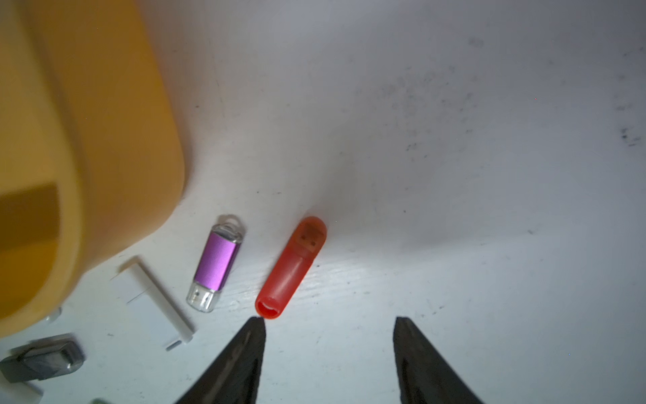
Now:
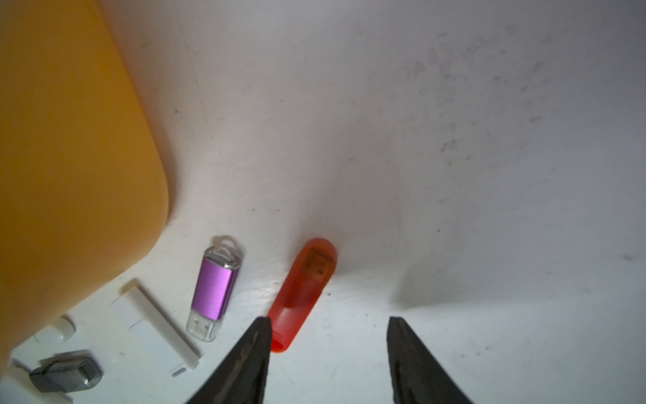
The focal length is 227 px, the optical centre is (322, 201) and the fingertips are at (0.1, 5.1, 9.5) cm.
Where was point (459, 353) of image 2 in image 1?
[420, 313]
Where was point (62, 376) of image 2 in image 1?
[40, 361]
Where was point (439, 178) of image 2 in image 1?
[405, 171]
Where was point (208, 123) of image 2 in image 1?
[224, 118]
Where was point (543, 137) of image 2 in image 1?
[475, 144]
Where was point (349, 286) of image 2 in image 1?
[334, 258]
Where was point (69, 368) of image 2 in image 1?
[51, 352]
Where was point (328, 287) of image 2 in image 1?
[318, 258]
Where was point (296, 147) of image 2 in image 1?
[297, 141]
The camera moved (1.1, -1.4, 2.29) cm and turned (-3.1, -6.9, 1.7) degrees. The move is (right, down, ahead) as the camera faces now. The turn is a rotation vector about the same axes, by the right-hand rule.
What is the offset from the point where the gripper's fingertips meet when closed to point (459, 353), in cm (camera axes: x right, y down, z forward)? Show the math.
In image 1: (420, 313)
Lens distortion: small
With the camera's turn undone = (420, 313) rotated by (3.1, 6.9, -1.7) degrees = (455, 301)
Disparity in y = 301 - 353 = -52 px
Pixels from centre = 301 - 201 = 100 px
Depth = (focal length * move down - pixels from centre * move ahead) / disparity = (227 * (-1.4) - 100 * 2.29) / (-52) = (-317.8 - 229) / (-52) = -546.8 / (-52) = 10.5 cm
Right of the camera ≈ 6.4 cm
Down from the camera ≈ 6.6 cm
From the fingertips = (right, down, depth) - fingertips = (6.4, 6.6, 10.5) - (0.1, 5.1, 9.5) = (6.3, 1.5, 1.0) cm
Is that point where the fingertips would close? no
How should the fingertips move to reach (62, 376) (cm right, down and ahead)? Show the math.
In image 1: (40, 361)
Lens distortion: small
With the camera's turn undone = (40, 361) rotated by (3.1, 6.9, -1.7) degrees = (112, 332)
Disparity in x = 112 - 62 = 50 px
Pixels from centre = 112 - 322 = -210 px
Depth = (focal length * move right - pixels from centre * move ahead) / disparity = (227 * 1.1 - (-210) * 2.29) / 50 = (249.7 - (-480.9)) / 50 = 730.6 / 50 = 14.6 cm
Right of the camera ≈ -16.8 cm
Down from the camera ≈ 10.5 cm
From the fingertips = (right, down, depth) - fingertips = (-16.8, 10.5, 14.6) - (0.1, 5.1, 9.5) = (-16.9, 5.4, 5.1) cm
Is that point where the fingertips would close? no
